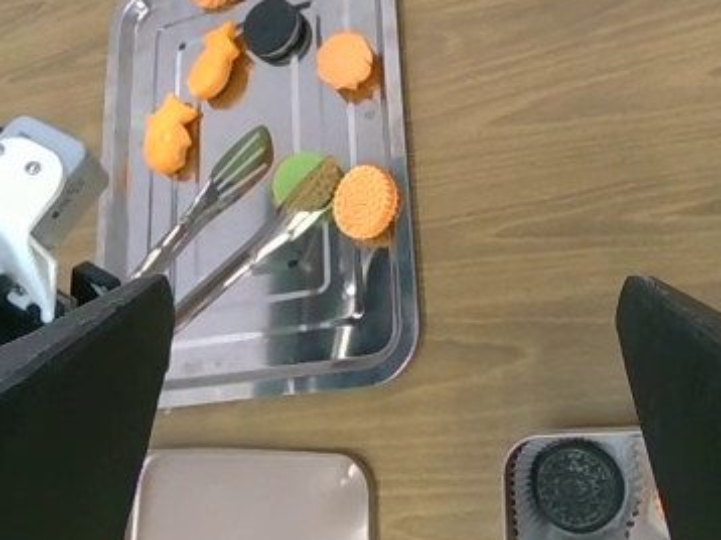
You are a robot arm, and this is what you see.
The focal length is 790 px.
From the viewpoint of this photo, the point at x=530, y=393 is 17.9 inches away.
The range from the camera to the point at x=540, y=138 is 18.9 inches.
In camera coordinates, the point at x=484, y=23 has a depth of 20.2 inches.
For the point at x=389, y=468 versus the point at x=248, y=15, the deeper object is the point at x=248, y=15.
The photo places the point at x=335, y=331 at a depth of 20.3 inches.
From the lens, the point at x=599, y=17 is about 18.8 inches away.
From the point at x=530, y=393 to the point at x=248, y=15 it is 13.6 inches.
